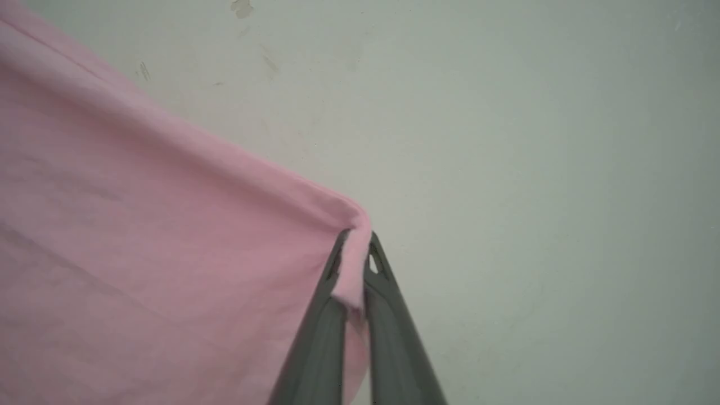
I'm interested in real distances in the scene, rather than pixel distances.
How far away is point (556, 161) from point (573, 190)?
0.092 ft

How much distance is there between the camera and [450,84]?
0.751 feet

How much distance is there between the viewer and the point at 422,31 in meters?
0.23

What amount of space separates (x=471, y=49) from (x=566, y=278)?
209 mm

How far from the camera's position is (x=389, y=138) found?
22.0 centimetres

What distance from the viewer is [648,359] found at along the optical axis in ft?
0.76

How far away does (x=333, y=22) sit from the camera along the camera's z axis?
0.22 metres

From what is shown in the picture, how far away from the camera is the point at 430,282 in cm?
22.4

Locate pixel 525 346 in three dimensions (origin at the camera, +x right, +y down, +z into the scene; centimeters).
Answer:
(14.4, 12.5, 23.3)

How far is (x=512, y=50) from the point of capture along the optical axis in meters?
0.23

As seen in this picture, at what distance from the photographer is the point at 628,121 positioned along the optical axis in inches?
8.96

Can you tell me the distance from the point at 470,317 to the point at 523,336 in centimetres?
5.2

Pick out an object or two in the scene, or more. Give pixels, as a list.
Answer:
- garment [140,253]

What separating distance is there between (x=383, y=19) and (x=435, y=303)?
236 mm

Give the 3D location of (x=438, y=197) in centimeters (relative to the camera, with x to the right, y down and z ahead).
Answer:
(6.4, -0.3, 22.2)
